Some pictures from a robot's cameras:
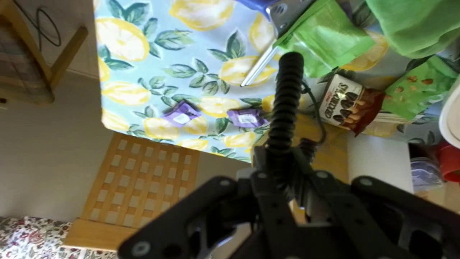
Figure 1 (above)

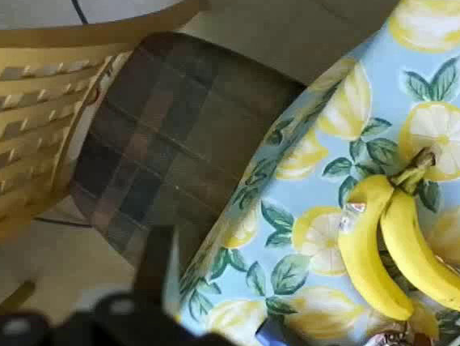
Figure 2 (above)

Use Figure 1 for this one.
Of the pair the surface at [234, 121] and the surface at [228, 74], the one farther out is the surface at [234, 121].
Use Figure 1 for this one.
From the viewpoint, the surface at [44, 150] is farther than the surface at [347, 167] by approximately 26.4 in.
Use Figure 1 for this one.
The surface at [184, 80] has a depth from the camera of 17.4 in.
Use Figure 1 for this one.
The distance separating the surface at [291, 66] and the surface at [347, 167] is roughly 15.3 in.
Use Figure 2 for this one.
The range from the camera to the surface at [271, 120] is 37.5 in.
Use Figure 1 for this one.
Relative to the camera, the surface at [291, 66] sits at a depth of 6.0 in.
